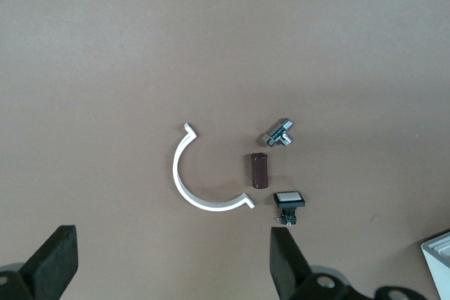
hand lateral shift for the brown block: 13.1 cm right
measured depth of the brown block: 59.2 cm
